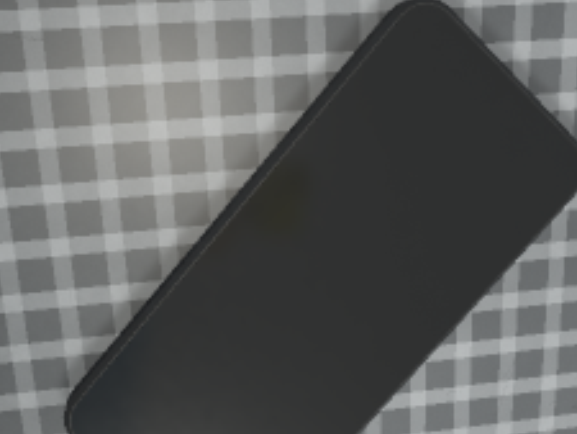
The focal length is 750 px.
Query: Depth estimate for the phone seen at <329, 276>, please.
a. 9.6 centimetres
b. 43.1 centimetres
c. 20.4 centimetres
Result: c
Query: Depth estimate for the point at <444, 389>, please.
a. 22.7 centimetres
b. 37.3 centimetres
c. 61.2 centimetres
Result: a
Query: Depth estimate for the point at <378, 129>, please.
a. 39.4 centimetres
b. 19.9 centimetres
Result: b
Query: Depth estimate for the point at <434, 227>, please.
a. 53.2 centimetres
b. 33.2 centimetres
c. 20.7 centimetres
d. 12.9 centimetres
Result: c
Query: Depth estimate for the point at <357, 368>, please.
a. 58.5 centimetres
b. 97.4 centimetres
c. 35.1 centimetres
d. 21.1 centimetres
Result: d
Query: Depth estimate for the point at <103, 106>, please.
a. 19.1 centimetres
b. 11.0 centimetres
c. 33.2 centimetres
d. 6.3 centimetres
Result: a
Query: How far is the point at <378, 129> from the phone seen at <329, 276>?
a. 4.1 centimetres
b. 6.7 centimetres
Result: a
